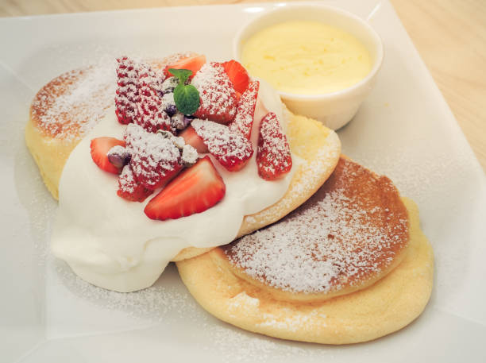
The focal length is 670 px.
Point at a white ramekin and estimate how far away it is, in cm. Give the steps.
Pixel: (328, 102)
Opposite edges: (280, 8), (358, 106)
Apparent size = sqrt((358 - 280)**2 + (106 - 8)**2) = 125 px
Physical size ~ 7.0 cm
Depth = focal length * physical size / apparent size = 670 * 7.0 / 125 = 37.5 cm
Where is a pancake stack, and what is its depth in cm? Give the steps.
Pixel: (289, 256)
Opposite edges: (32, 107), (426, 304)
Apparent size = sqrt((426 - 32)**2 + (304 - 107)**2) = 441 px
Physical size ~ 20.0 cm
Depth = focal length * physical size / apparent size = 670 * 20.0 / 441 = 30.4 cm
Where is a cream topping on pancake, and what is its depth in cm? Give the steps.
Pixel: (127, 227)
Opposite edges: (51, 244), (294, 170)
Apparent size = sqrt((294 - 51)**2 + (244 - 170)**2) = 254 px
Physical size ~ 11.4 cm
Depth = focal length * physical size / apparent size = 670 * 11.4 / 254 = 30.1 cm
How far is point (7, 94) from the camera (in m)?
0.375
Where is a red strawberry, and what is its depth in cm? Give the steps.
Pixel: (188, 193)
Opposite edges: (148, 216), (219, 175)
Apparent size = sqrt((219 - 148)**2 + (216 - 175)**2) = 82 px
Physical size ~ 3.6 cm
Depth = focal length * physical size / apparent size = 670 * 3.6 / 82 = 29.4 cm
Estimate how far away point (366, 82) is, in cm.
35.3
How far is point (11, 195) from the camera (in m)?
0.339
